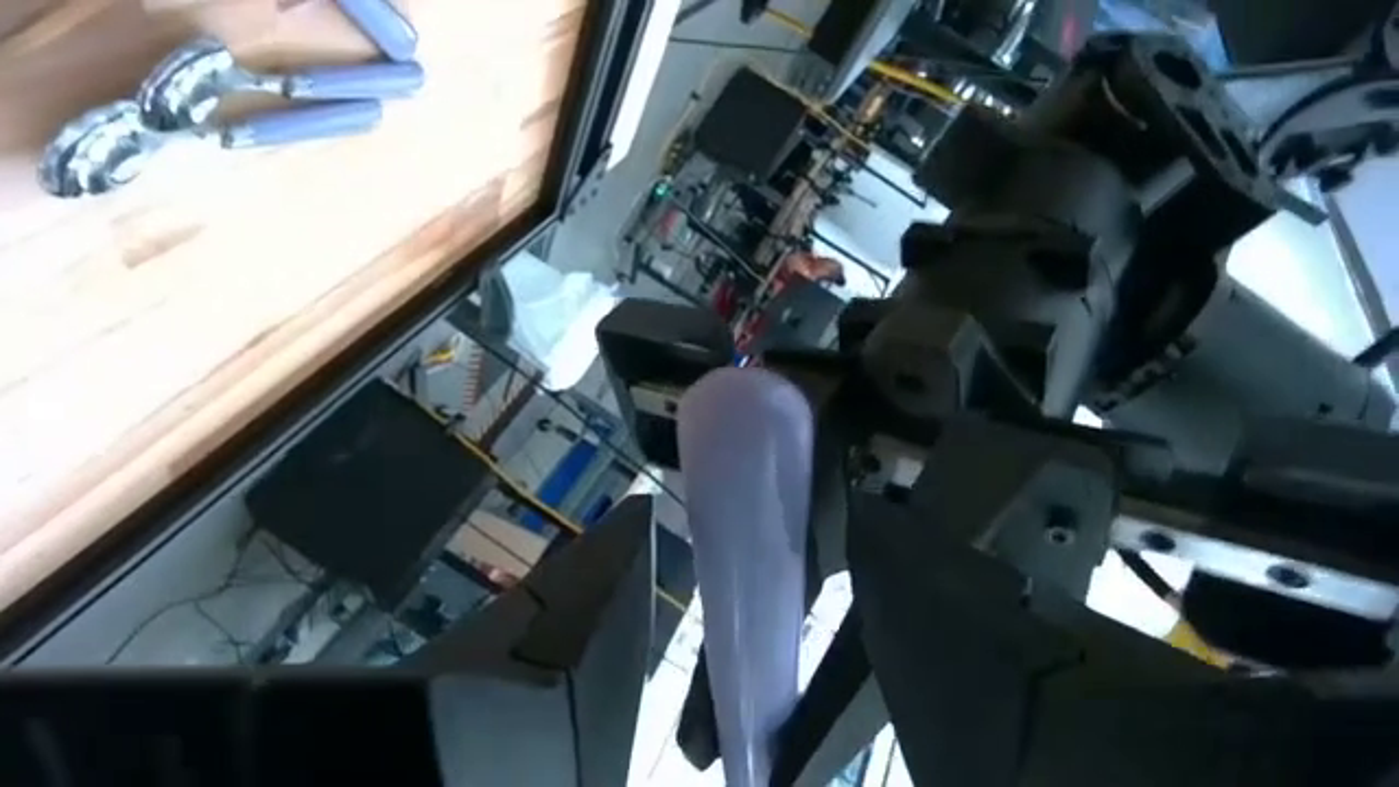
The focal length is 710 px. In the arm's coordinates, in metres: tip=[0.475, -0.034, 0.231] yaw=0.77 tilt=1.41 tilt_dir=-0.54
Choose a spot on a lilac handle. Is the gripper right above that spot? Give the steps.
Lilac handle: pixel (748, 503)
Going straight down, the gripper lands: left of the image
Offset right in the image ≈ 0.003 m
Offset up in the image ≈ 0.012 m
Image right, in the arm's axes = (cos(yaw), sin(yaw)) = (cos(0.77), sin(0.77)) = (0.718, 0.696)
Image up, in the arm's axes = (-sin(yaw), cos(yaw)) = (-0.696, 0.718)
Move = offset right × image right + offset up × image up = 0.003 × (0.718, 0.696) + 0.012 × (-0.696, 0.718) = (-0.006, 0.011) m
Target = tip + move = (0.475, -0.034) + (-0.006, 0.011) = (0.469, -0.023) m
Length of the move = √((-0.006)² + 0.011²) = 0.013 m
Lined up (within 0.02 m)? 0.013 < 0.02, so yes
